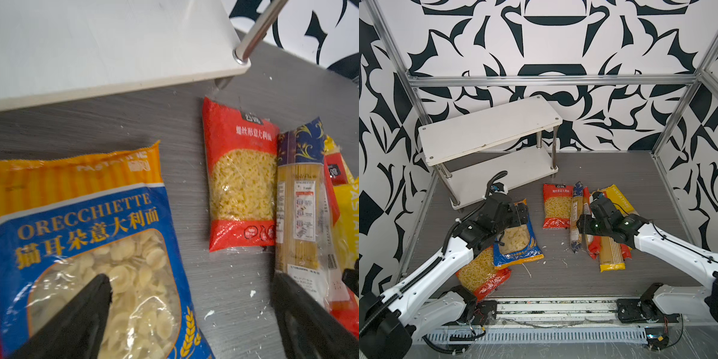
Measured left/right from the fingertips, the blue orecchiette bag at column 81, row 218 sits 10 centimetres to the left.
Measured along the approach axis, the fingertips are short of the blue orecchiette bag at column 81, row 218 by 9 centimetres.
